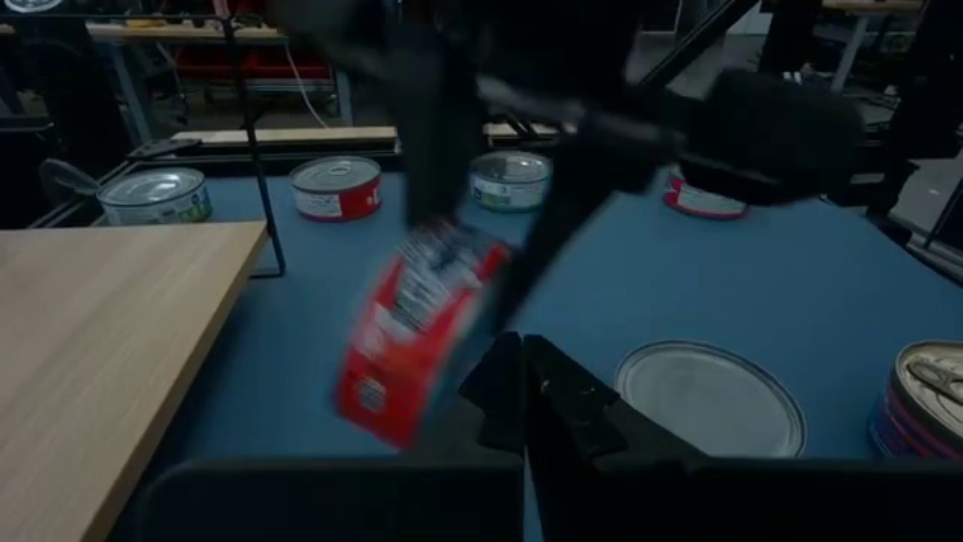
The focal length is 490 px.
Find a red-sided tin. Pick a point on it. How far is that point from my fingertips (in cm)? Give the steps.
Where the fingertips would meet: at (530, 360), depth ≈ 11.0 cm
Red-sided tin: at (336, 181), depth ≈ 44.7 cm
Forward = object depth − fingertip depth = 44.7 − 11.0 = 33.7 cm
Right of the fingertips ≈ -14.7 cm
Down from the fingertips ≈ -10.6 cm
Distance = √(forward² + right² + down²) = √(33.7² + (-14.7)² + (-10.6)²) = 38.3 cm
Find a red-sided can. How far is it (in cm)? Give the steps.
Location: (689, 200)
Edge pixels: (668, 183), (733, 219)
Size in pixels = √((733 − 668)² + (219 − 183)²) = 74 px
True size ≈ 6.8 cm
Distance from the camera = focal length × true size / size in pixels = 490 × 6.8 / 74 = 45.0 cm
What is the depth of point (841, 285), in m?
0.375
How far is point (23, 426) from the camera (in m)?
0.201
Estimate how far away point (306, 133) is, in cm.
63.3
